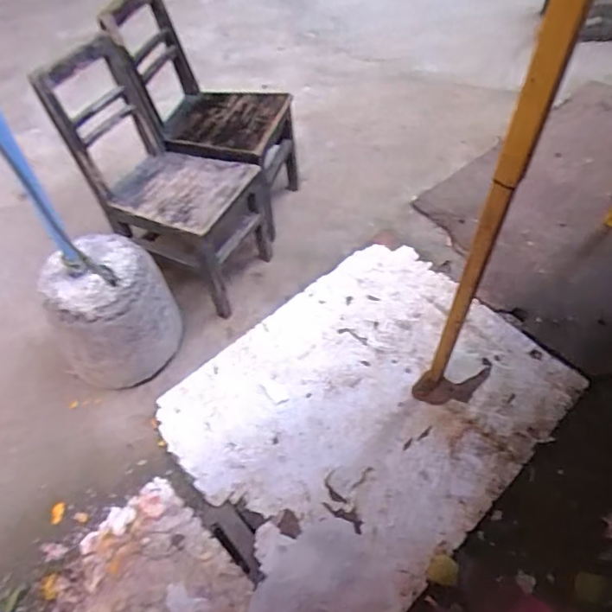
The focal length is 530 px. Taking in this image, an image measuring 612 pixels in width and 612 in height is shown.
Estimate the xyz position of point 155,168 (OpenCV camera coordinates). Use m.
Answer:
(-0.448, -0.407, 1.575)

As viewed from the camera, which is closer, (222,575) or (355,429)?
(222,575)

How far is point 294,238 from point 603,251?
1009 millimetres

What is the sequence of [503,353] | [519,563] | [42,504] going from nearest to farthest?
[519,563]
[42,504]
[503,353]

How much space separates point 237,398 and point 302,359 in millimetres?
209

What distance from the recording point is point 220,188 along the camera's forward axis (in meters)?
1.466

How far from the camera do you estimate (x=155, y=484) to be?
50.74 inches

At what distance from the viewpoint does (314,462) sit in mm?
1309

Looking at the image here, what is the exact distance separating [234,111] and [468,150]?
36.45 inches

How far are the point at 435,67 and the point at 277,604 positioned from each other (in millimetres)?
2463

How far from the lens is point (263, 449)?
1334 millimetres

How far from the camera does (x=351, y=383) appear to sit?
56.36 inches

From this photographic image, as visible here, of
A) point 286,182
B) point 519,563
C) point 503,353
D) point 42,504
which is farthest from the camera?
point 286,182

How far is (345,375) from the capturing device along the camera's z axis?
144.6 cm

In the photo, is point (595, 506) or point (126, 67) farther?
point (126, 67)

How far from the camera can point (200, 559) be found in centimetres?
117.8

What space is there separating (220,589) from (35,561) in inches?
16.82

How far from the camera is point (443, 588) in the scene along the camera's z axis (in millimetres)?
1131

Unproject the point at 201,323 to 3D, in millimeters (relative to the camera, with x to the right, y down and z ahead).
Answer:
(-310, 53, 1579)

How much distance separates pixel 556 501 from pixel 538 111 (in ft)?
2.998

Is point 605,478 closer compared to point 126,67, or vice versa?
point 605,478

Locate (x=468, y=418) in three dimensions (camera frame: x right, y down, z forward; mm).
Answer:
(417, 288, 1357)

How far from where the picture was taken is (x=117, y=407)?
1430 millimetres
